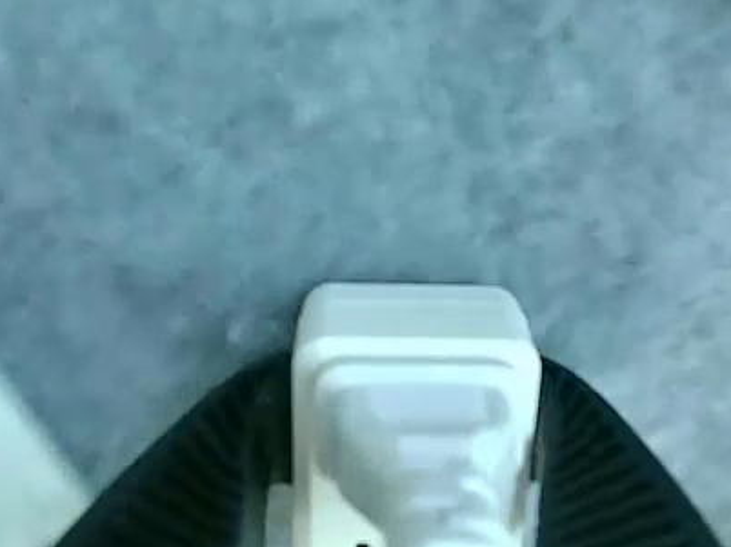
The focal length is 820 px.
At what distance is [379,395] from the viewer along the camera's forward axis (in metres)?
0.095

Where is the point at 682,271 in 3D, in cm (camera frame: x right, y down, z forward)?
(4.4, 0.0, 11.0)

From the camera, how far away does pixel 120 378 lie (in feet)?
0.392

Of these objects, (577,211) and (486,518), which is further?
(577,211)

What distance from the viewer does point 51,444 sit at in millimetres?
125

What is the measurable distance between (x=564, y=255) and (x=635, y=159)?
0.016 meters

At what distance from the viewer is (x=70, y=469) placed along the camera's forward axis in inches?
4.99

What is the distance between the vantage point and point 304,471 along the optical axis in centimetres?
10.5

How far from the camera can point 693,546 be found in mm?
87

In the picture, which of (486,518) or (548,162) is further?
(548,162)

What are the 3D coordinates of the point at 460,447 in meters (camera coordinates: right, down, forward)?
(0.010, 0.019, 0.090)

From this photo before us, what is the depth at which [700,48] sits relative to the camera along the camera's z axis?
0.097 meters

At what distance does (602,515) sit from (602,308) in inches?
1.25

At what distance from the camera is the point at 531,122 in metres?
0.102

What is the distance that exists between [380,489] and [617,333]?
0.046 meters
